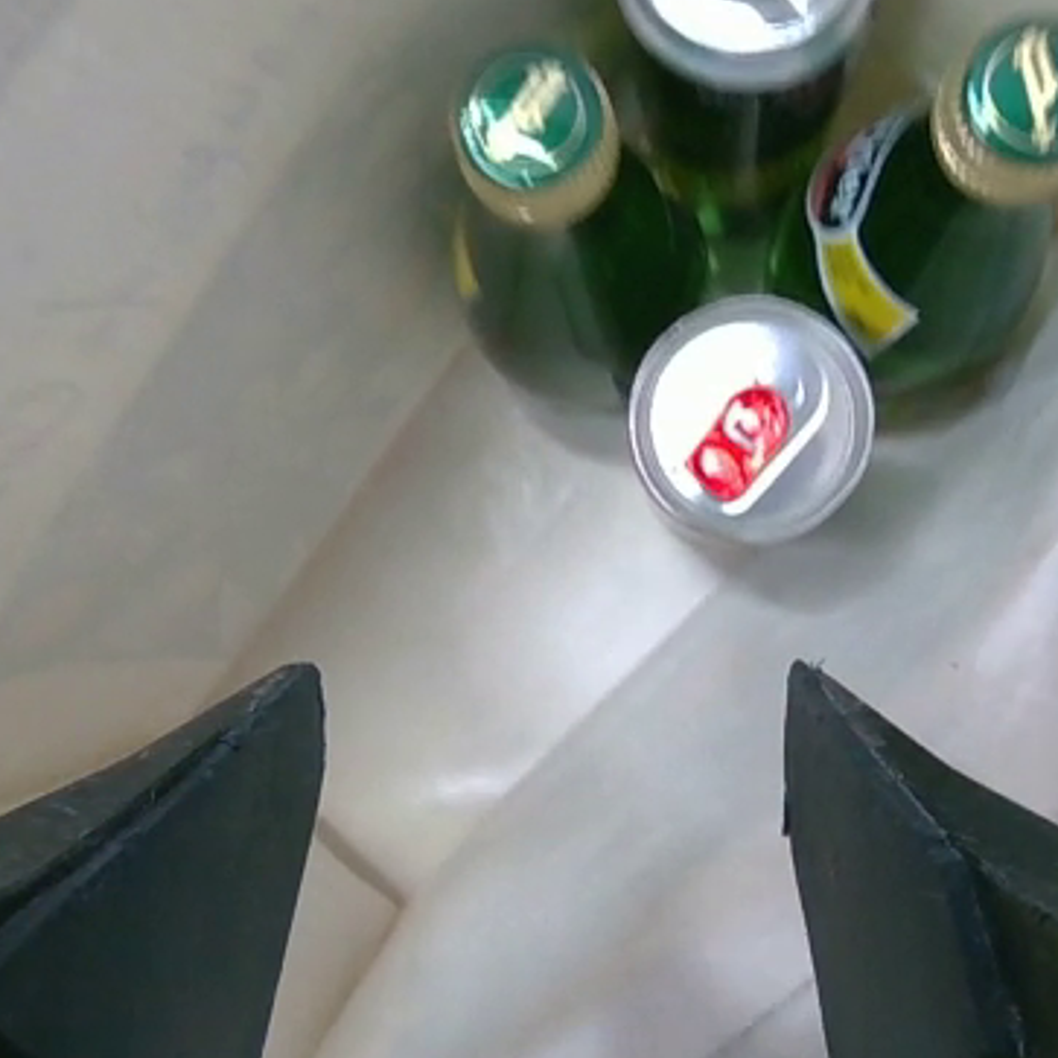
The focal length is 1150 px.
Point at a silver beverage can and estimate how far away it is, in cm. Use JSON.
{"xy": [750, 397], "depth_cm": 24.4}
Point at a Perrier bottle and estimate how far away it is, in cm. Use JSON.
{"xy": [919, 231], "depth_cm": 23.7}
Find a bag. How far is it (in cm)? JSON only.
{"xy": [71, 406], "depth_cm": 21.7}
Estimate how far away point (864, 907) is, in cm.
10.1
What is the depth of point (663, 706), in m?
0.33
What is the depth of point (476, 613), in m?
0.38
